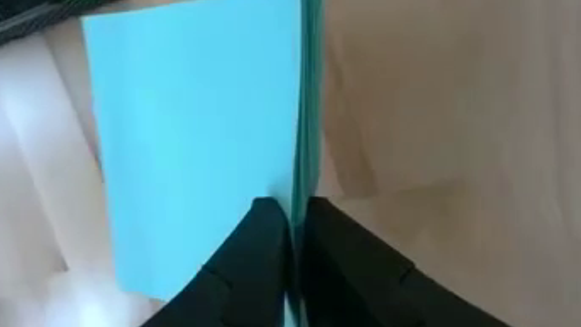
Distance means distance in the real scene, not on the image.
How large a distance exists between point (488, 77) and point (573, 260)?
5.7 centimetres

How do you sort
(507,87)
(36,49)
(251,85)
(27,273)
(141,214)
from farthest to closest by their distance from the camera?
(27,273)
(36,49)
(507,87)
(141,214)
(251,85)

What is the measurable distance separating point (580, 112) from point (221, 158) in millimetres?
98

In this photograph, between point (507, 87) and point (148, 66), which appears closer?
point (148, 66)

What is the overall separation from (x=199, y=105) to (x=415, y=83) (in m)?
0.07

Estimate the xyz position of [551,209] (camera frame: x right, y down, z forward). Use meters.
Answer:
(0.072, 0.012, 0.160)

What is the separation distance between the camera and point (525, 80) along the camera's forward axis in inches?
5.97

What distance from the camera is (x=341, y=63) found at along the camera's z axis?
0.546 feet

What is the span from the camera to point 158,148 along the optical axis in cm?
12.3

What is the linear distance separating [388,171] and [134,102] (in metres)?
0.08

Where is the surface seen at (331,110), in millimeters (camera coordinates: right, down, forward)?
(12, -17, 173)

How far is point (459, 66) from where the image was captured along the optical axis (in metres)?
0.16

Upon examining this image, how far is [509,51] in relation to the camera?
0.494 feet

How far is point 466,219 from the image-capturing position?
0.17 metres

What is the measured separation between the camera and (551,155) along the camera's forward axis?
0.510 feet

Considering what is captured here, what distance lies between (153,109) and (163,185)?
0.02m

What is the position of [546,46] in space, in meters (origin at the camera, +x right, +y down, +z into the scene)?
(0.066, -0.031, 0.147)

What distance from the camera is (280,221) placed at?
0.09 metres

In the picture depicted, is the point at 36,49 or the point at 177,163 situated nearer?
the point at 177,163

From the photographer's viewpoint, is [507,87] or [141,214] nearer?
[141,214]

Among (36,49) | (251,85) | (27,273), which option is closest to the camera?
(251,85)

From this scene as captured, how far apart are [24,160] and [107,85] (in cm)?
12.1

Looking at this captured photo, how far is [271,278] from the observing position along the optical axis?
0.239 ft
